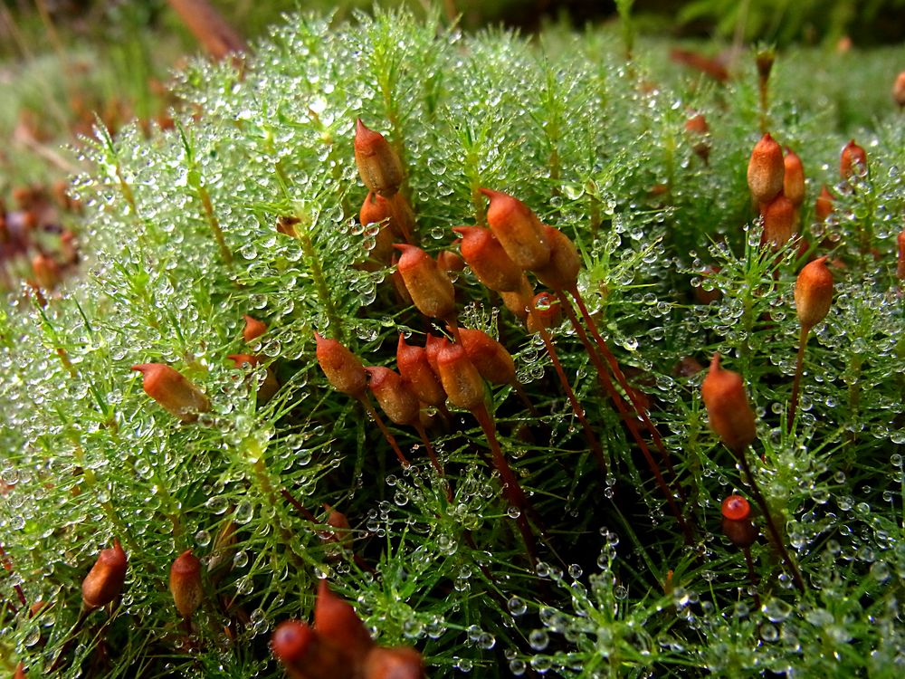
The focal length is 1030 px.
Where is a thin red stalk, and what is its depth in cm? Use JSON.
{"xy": [629, 421], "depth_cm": 6.3}
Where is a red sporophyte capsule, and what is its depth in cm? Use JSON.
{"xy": [728, 406], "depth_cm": 5.3}
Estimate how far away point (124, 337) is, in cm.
7.4
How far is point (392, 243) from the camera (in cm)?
7.5
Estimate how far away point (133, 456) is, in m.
0.067
